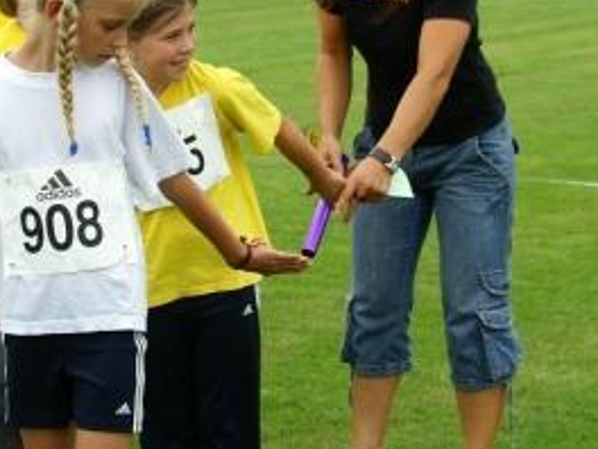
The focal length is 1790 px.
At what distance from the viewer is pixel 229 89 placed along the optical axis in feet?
15.7

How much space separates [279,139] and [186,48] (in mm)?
389

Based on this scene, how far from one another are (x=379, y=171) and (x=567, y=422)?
1882mm

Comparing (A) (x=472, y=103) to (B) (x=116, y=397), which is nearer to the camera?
(B) (x=116, y=397)

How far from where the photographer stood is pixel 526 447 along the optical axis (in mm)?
6303

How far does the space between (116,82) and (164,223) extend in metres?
0.77

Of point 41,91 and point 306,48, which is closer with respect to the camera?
point 41,91

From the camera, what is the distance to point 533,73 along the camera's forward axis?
16.7 metres

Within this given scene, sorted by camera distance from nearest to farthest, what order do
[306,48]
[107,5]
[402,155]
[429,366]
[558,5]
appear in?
[107,5], [402,155], [429,366], [306,48], [558,5]

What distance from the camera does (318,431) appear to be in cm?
652

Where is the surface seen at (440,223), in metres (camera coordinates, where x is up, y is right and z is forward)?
(0.00, 0.44, 5.54)

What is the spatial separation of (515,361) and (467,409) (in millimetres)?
211

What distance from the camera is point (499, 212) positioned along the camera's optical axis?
18.1ft

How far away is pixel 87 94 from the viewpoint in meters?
4.01

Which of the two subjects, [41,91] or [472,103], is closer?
[41,91]

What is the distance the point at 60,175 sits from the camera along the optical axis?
3.99 meters

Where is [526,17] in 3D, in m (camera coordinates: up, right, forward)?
(2.58, 2.83, 22.33)

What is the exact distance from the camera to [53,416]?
4.10m

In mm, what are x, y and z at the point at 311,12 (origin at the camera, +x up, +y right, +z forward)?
(2753, 161, 23217)

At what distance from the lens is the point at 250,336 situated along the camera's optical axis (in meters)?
4.88

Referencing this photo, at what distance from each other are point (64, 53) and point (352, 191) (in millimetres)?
1366

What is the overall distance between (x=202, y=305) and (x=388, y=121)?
103 centimetres

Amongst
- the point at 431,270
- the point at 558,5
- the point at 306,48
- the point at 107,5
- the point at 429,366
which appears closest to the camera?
the point at 107,5
